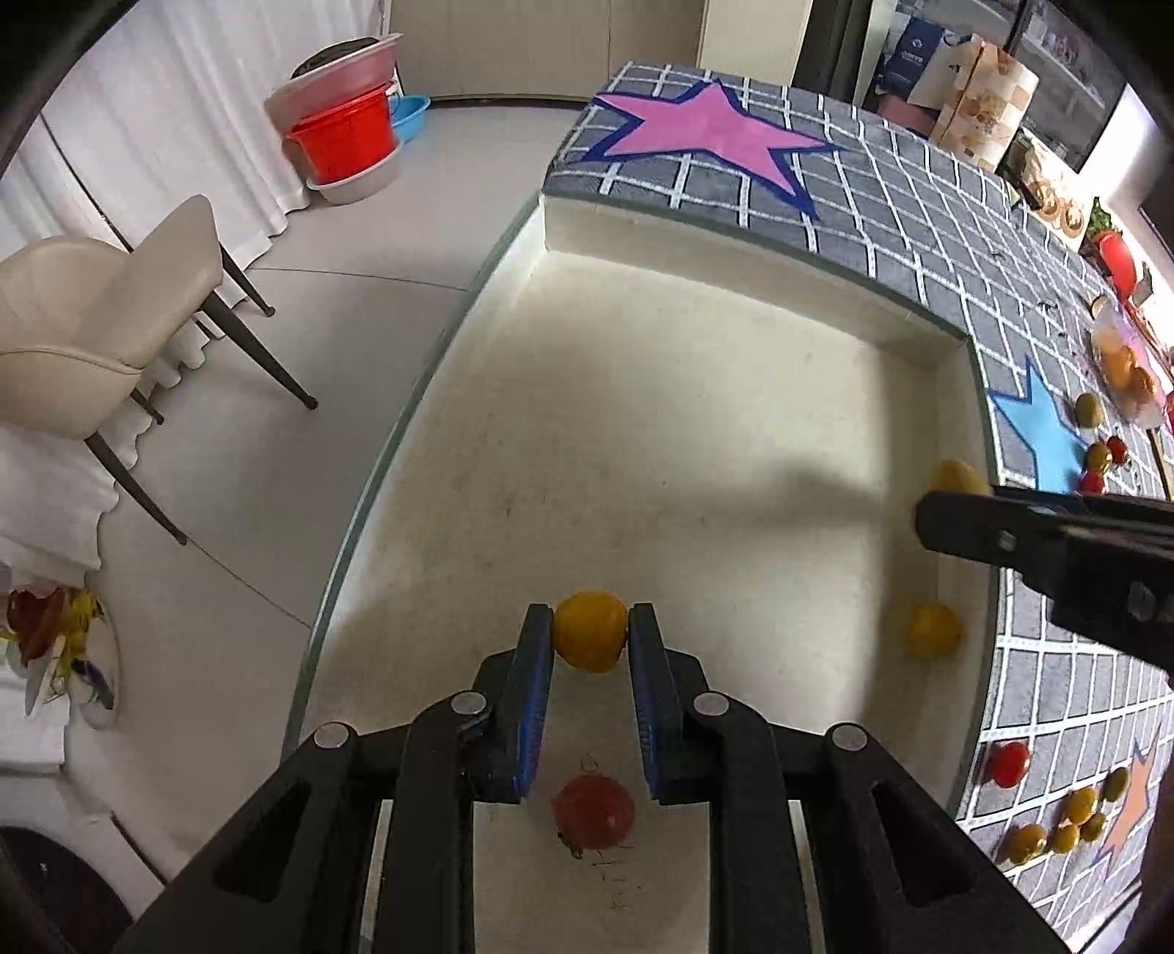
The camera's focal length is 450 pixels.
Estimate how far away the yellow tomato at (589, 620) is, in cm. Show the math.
True span: about 2.2 cm
Opposite edges: (585, 670), (593, 590)
Span in pixels = sqrt((593 - 585)^2 + (670 - 590)^2) = 80 px
Distance = focal length * true span / span in pixels = 450 * 2.2 / 80 = 12.4 cm
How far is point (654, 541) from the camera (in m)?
0.146
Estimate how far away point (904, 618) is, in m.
0.137
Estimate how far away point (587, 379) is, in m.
0.166
